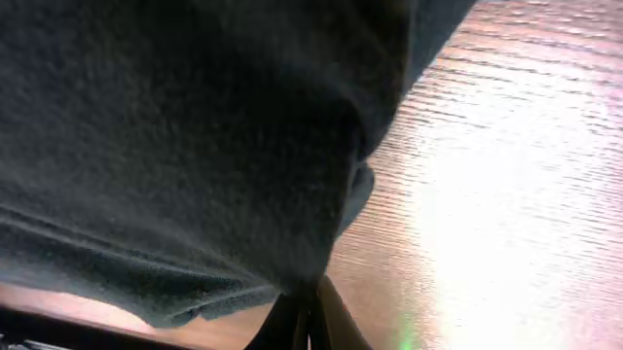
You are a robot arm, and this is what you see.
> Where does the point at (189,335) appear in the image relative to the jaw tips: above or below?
Below.
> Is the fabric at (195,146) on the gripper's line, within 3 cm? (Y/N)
N.
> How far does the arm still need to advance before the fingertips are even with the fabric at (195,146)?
About 0.7 in.
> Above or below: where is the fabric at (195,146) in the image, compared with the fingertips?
Above.
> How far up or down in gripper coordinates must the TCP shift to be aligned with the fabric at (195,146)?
1.5 in up.
